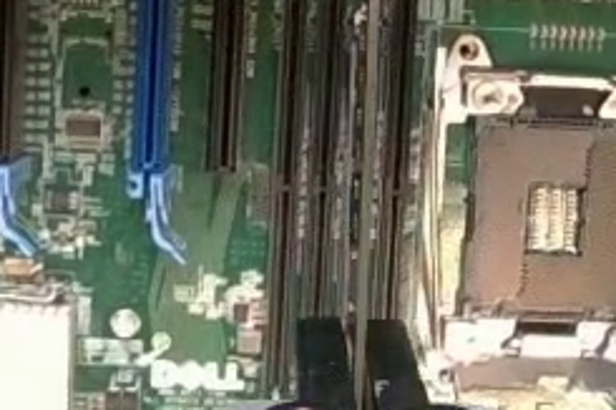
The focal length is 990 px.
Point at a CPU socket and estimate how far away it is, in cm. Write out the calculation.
Pixel: (551, 210)
Opposite edges: (545, 357), (566, 74)
Size in pixels = √((566 − 545)² + (357 − 74)²) = 284 px
True size ≈ 8.2 cm
Distance = focal length × true size / size in pixels = 990 × 8.2 / 284 = 28.6 cm
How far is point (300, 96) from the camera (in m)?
0.278
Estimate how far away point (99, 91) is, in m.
0.279
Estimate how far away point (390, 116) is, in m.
0.279
